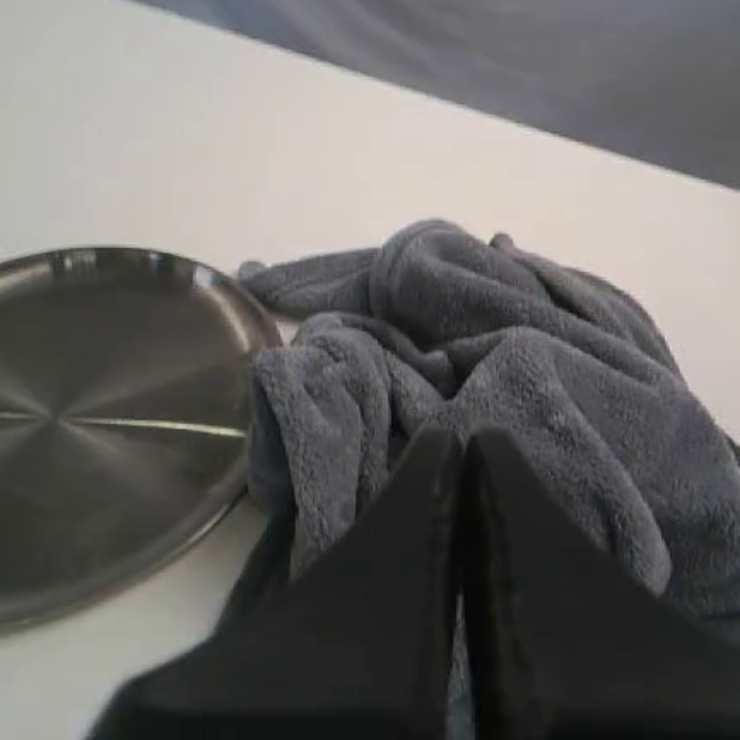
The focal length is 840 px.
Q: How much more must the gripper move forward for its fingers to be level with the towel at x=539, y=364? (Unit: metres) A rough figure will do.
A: 0.27 metres
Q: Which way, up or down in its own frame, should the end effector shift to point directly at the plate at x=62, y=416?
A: Down
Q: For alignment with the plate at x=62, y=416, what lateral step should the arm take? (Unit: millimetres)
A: Left 224 millimetres
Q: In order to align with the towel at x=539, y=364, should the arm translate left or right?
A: Right
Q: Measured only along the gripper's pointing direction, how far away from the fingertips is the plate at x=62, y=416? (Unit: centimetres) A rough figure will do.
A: 34 centimetres
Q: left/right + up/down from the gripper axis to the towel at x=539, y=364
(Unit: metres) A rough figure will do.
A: Right 0.04 metres / down 0.10 metres
